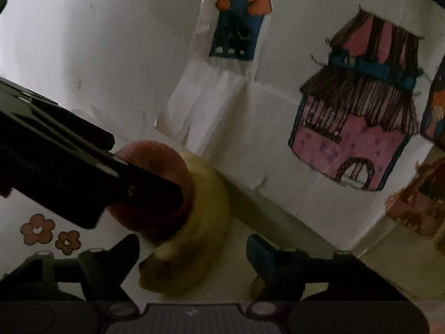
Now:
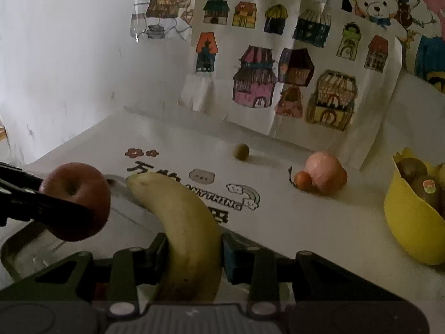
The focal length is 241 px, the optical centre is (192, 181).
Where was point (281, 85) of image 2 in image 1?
[425, 146]
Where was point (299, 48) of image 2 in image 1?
out of view
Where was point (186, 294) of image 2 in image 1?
moved
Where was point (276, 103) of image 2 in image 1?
[398, 190]
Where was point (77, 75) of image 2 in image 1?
[49, 48]
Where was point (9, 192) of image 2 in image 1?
on the gripper
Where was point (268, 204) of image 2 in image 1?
out of view
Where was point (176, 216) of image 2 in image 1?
moved
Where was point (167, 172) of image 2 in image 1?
hidden
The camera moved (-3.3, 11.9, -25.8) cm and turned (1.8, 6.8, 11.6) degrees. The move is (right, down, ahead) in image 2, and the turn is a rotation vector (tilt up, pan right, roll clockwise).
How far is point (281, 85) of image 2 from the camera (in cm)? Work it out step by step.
Same point in image 1: (425, 146)
Lens distortion: too large to triangulate
Estimated depth ≈ 36.2 cm
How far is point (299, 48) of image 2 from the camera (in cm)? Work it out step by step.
Same point in image 1: out of view, so can't triangulate
Estimated depth ≈ 31.9 cm
